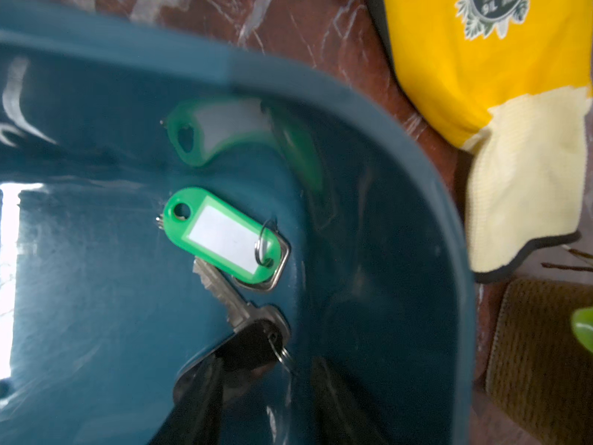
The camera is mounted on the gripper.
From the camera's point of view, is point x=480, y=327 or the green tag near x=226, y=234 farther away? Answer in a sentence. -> Point x=480, y=327 is the farther one.
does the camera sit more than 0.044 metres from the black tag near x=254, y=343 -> yep
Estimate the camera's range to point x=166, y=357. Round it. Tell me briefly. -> Roughly 0.09 metres.
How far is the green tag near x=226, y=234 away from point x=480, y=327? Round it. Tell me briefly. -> 0.17 metres
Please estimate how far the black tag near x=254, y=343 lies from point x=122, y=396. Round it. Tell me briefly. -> 0.05 metres or so.
